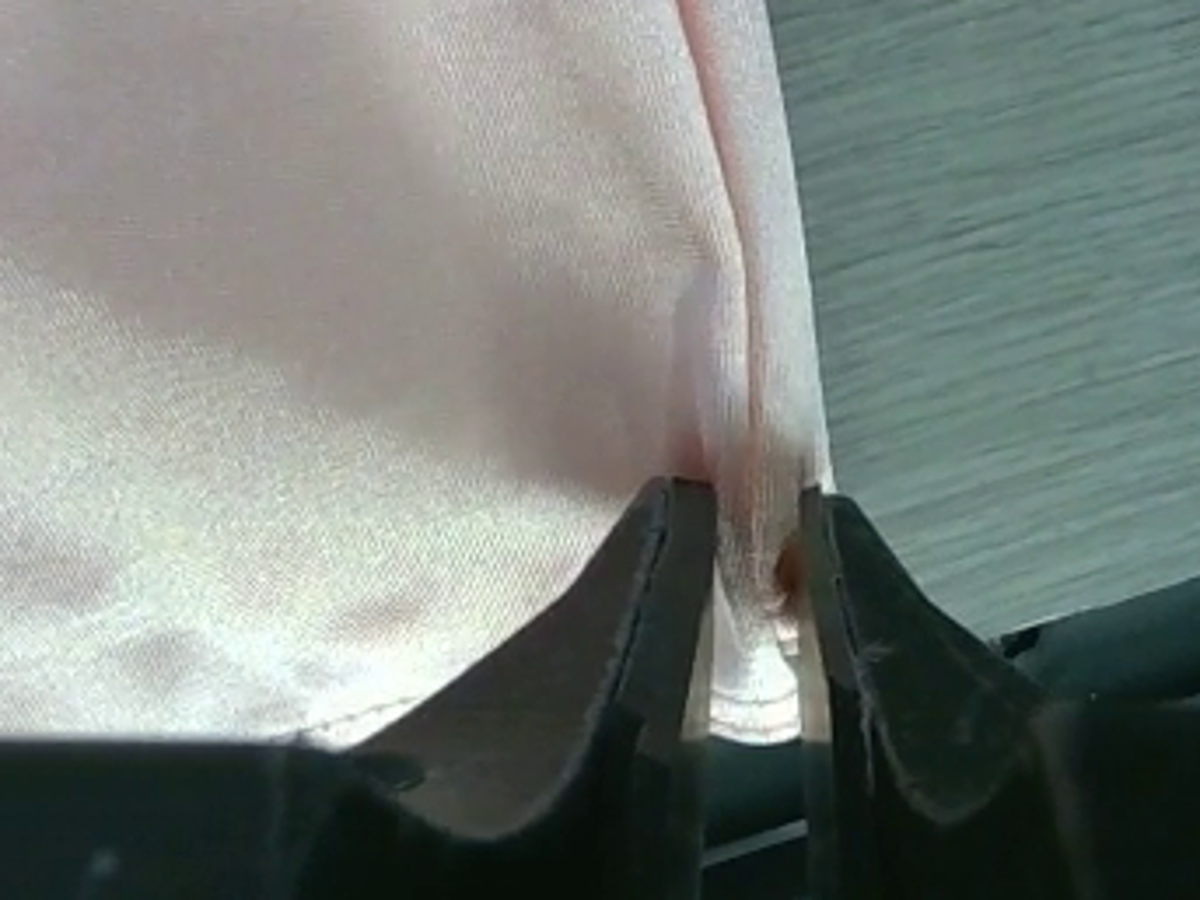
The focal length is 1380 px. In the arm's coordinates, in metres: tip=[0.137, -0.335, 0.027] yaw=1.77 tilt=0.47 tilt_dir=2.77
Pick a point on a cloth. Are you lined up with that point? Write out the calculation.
Cloth: pixel (229, 211)
Where the gripper would land: (718, 465)
Error right in the image ≈ -0.049 m
Error up in the image ≈ 0.036 m
Image right, in the arm's axes = (cos(yaw), sin(yaw)) = (cos(1.77), sin(1.77)) = (-0.198, 0.980)
Image up, in the arm's axes = (-sin(yaw), cos(yaw)) = (-0.980, -0.198)
Move = error right × image right + error up × image up = -0.049 × (-0.198, 0.980) + 0.036 × (-0.980, -0.198) = (-0.026, -0.055) m
Goal = tip + move = (0.137, -0.335) + (-0.026, -0.055) = (0.111, -0.390) m
Length of the move = √((-0.026)² + (-0.055)²) = 0.061 m
Lined up (within 0.02 m)? 0.061 ≥ 0.02, so no
